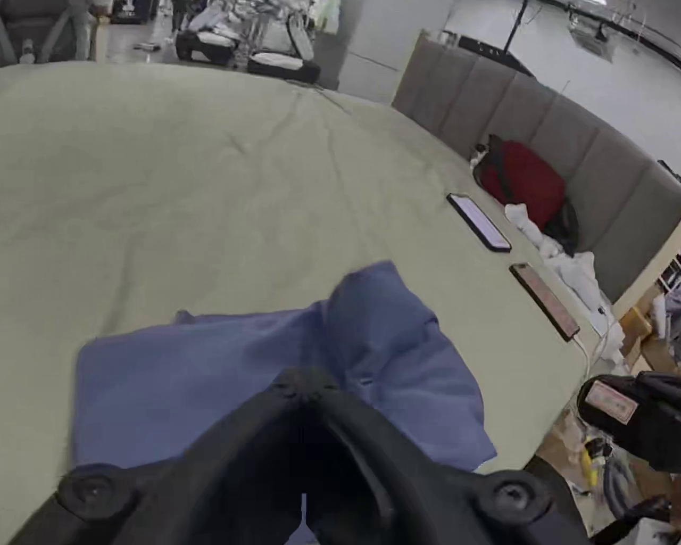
Identify the one closer to the camera: the point at <143, 231> or the point at <413, 31>.
Answer:
The point at <143, 231>.
Estimate how far from the lens the point at <90, 350> is. Report lengths in m.
Answer:
~0.15 metres.
Between the point at <43, 256> and the point at <388, 64>, what's closest to the camera?
Answer:
The point at <43, 256>.
is the point at <380, 60> behind the point at <157, 17> depth-wise
Answer:
No.
Not the pixel distance, the real one: how far is the point at <388, 64> from the point at <43, 256> (m)?
Answer:
~3.46 metres.
distance the point at <380, 60> and the point at <90, 350>
Report lengths in m.
Answer:
~3.44 metres.
What is the true 3D distance from the point at <143, 231> to the point at <157, 17> (m)?
Answer:
~7.47 metres.
